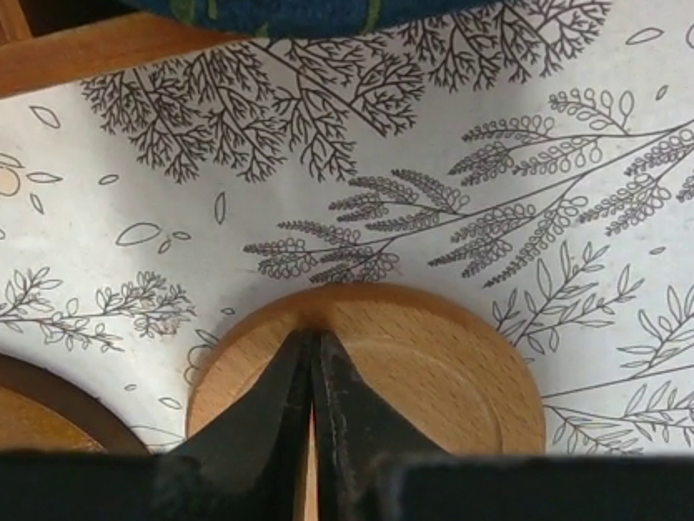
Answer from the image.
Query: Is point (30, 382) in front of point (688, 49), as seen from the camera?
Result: Nope
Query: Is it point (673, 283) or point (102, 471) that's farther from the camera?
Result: Of point (673, 283) and point (102, 471), the one with the larger depth is point (673, 283).
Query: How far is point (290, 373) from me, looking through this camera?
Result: The camera is separated from point (290, 373) by 11.0 centimeters.
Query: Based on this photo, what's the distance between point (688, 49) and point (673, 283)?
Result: The distance separating point (688, 49) and point (673, 283) is roughly 5.1 centimeters.
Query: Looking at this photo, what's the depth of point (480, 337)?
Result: From the viewpoint of this photo, point (480, 337) is 15.0 centimeters away.
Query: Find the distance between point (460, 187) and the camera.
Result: Point (460, 187) has a depth from the camera of 14.0 centimeters.
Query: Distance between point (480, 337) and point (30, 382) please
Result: Measured in 3D, the distance from point (480, 337) to point (30, 382) is 11.1 centimeters.
